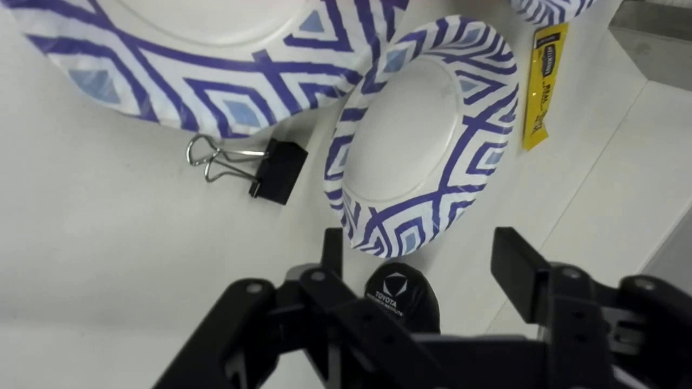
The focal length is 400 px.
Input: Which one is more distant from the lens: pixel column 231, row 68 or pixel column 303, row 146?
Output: pixel column 303, row 146
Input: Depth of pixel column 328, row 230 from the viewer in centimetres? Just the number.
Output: 15.5
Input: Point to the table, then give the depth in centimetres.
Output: column 134, row 227, 18.8 cm
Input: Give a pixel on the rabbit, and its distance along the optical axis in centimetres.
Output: not in view
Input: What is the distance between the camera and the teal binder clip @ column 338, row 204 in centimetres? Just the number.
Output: not visible
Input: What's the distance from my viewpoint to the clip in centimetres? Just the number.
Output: 20.5
